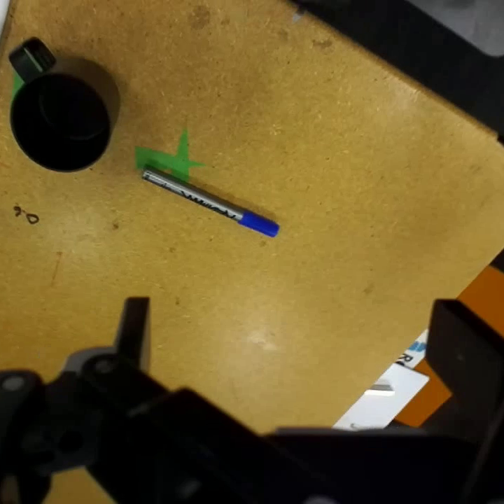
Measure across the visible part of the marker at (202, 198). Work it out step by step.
True size ≈ 16.7 cm
Opposite edges: (143, 172), (277, 232)
Size in pixels = √((277 - 143)² + (232 - 172)²) = 147 px
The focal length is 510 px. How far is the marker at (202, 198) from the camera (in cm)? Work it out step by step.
Depth = focal length × true size / size in pixels = 510 × 16.7 / 147 = 57.9 cm
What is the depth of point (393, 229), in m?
0.605
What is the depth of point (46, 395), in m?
0.111
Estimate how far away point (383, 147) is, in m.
0.554
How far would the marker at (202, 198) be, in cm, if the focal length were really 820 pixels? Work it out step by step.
Depth = focal length × true size / size in pixels = 820 × 16.7 / 147 = 93.2 cm
